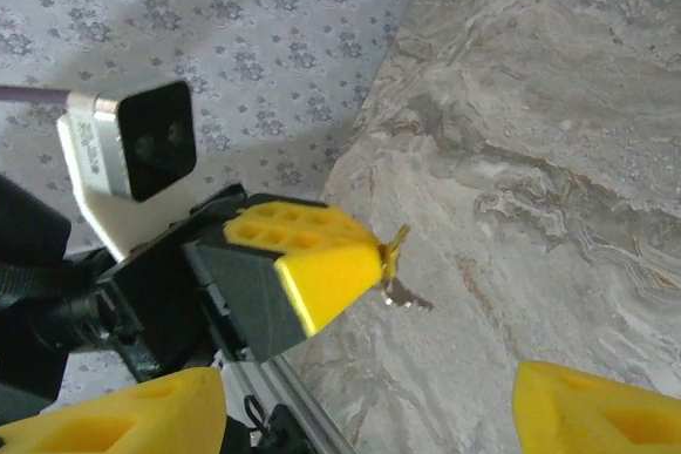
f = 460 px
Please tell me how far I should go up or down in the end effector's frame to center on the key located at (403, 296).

down: 21.1 centimetres

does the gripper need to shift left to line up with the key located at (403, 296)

no

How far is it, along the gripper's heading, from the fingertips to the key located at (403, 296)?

~32.6 centimetres

